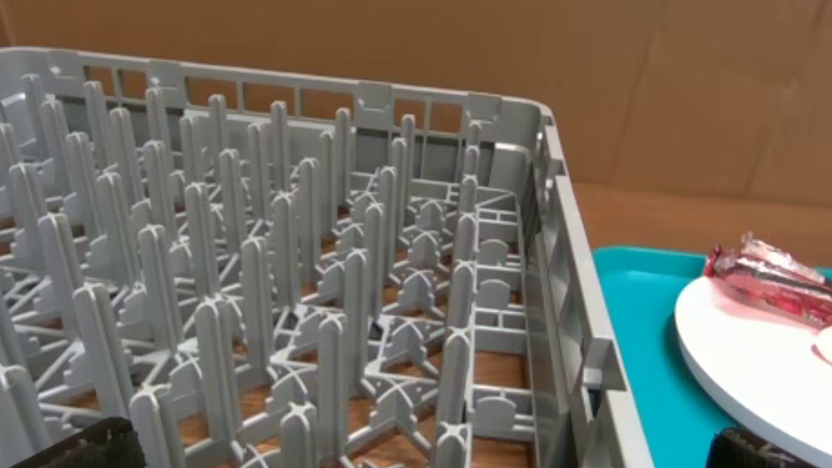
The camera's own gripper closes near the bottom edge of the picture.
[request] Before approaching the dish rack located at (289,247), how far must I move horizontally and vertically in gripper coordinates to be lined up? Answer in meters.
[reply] 0.081 left, 0.083 down
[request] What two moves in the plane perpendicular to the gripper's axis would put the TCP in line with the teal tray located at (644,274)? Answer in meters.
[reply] 0.170 right, 0.153 down
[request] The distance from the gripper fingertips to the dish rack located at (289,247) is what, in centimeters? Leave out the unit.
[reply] 26.6
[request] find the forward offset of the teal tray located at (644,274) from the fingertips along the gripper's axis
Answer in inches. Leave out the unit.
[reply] 13.1
